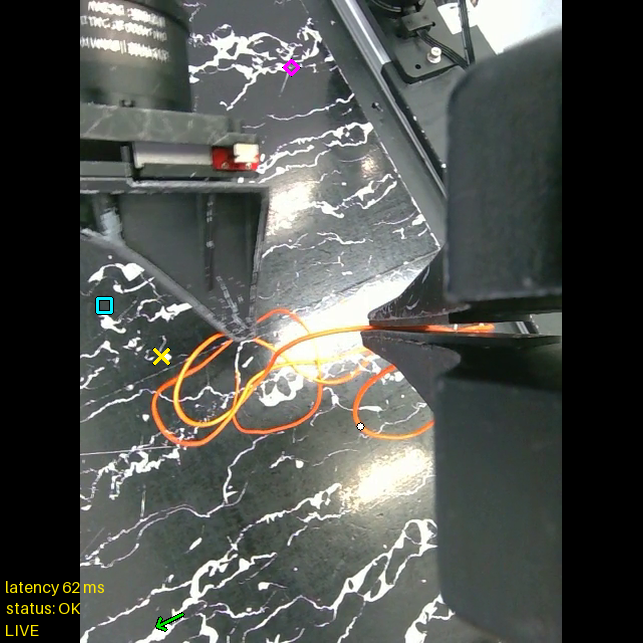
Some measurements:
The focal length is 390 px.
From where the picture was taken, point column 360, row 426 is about 31.9 centimeters away.
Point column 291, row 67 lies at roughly 38.2 centimeters from the camera.
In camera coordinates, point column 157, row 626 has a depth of 27.8 centimeters.
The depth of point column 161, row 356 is 31.5 centimeters.
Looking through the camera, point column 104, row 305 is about 31.9 centimeters away.
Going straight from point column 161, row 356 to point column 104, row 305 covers 6.4 centimeters.
